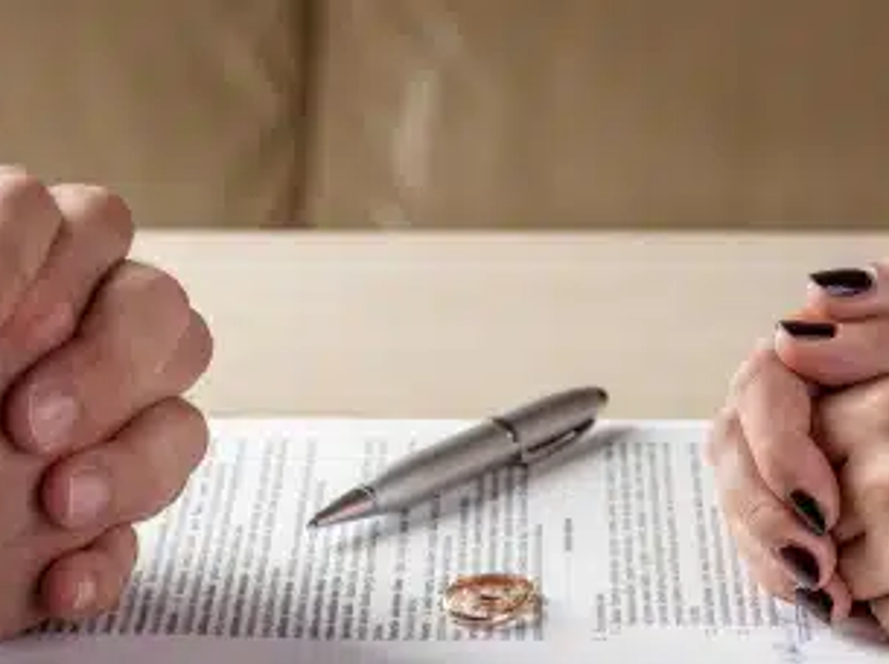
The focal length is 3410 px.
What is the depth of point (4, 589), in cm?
83.4
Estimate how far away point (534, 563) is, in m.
0.877
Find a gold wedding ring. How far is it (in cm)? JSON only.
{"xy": [491, 601], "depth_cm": 85.2}
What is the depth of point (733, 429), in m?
0.869
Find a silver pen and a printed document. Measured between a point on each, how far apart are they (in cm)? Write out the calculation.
Silver pen: pixel (473, 455), depth ~ 93.4 cm
Printed document: pixel (392, 569), depth ~ 87.9 cm
Offset across the image ~ 3.6 cm
Depth offset = 93.4 - 87.9 = 5.5 cm
Total distance = sqrt(offset across the image**2 + depth offset**2) = sqrt(3.6**2 + 5.5**2) = 6.6 cm
